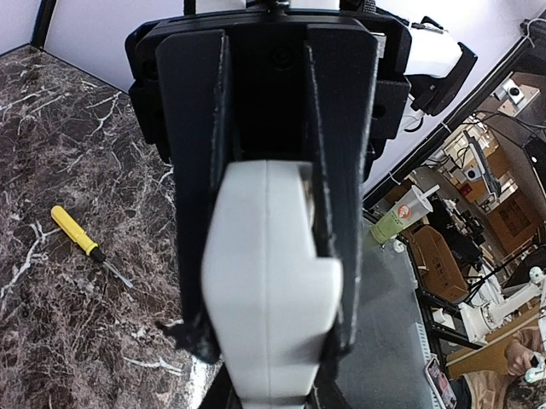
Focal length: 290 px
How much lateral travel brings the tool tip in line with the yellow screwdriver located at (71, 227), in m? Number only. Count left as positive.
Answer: 0.245
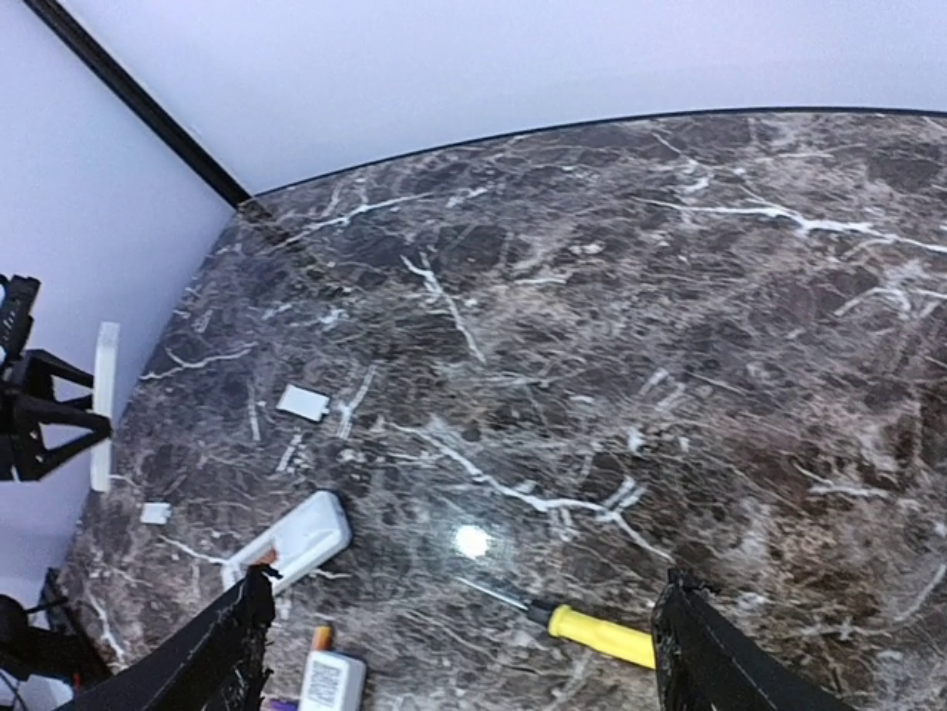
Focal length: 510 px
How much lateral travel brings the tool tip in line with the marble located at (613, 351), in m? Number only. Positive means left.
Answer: -0.103
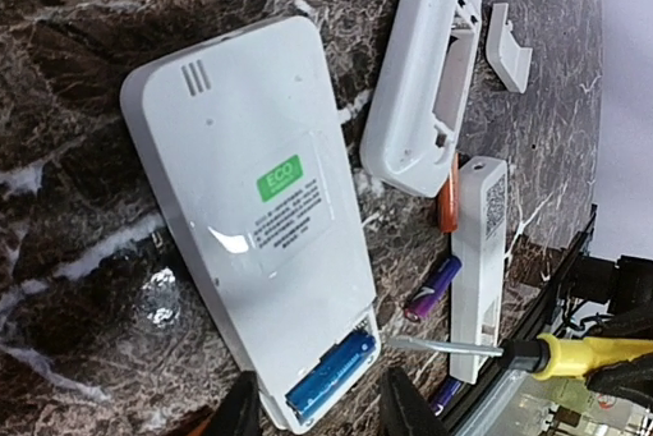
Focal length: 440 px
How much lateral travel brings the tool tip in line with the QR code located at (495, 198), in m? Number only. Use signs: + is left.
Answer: -0.091
